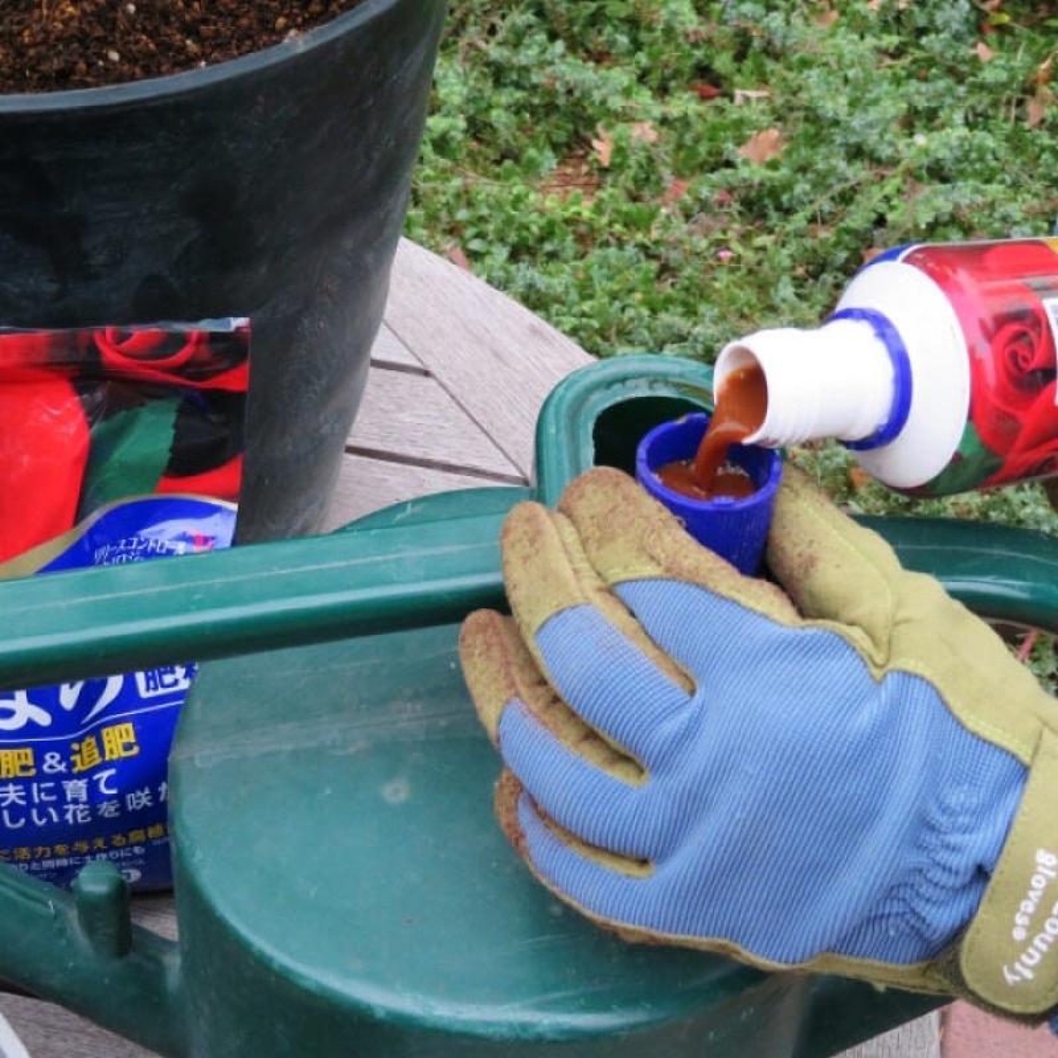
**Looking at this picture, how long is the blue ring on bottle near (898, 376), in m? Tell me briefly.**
close to 0.036 meters

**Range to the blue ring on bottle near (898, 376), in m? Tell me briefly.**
Close to 0.719 meters.

